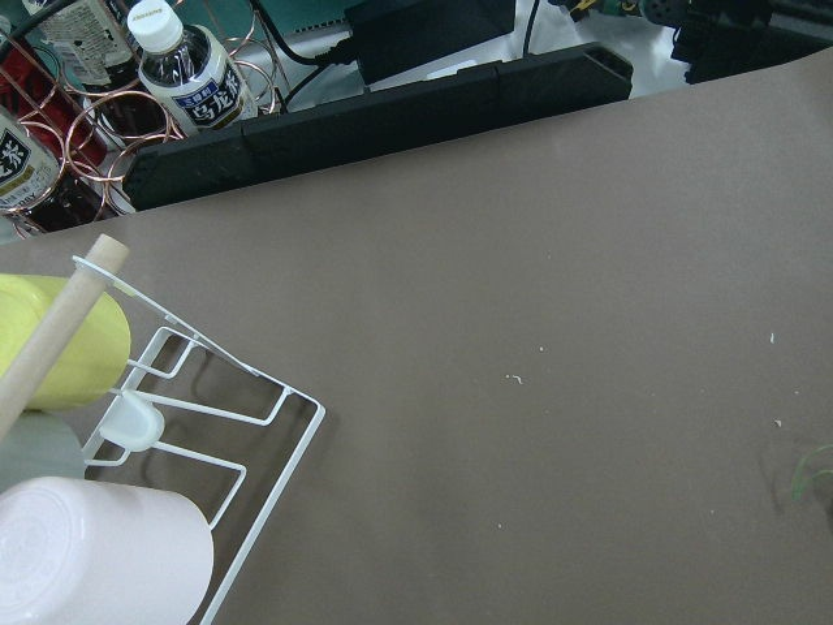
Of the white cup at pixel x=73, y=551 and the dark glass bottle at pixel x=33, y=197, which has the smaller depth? The closer one is the white cup.
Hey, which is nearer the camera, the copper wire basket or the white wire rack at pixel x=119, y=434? Looks like the white wire rack.
